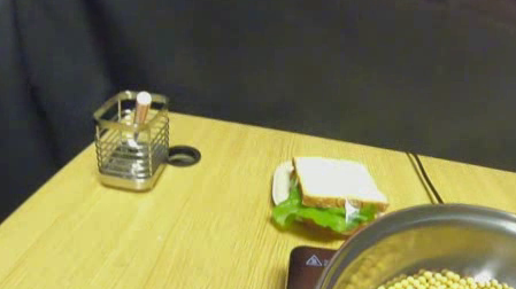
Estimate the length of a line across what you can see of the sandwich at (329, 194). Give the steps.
Physical span ≈ 14.3 cm
Opposite edges: (271, 189), (389, 200)
Apparent span = sqrt((389 - 271)^2 + (200 - 189)^2) = 119 px
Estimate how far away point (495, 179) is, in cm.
51.5
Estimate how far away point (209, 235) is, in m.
0.372
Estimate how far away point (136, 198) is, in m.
0.414
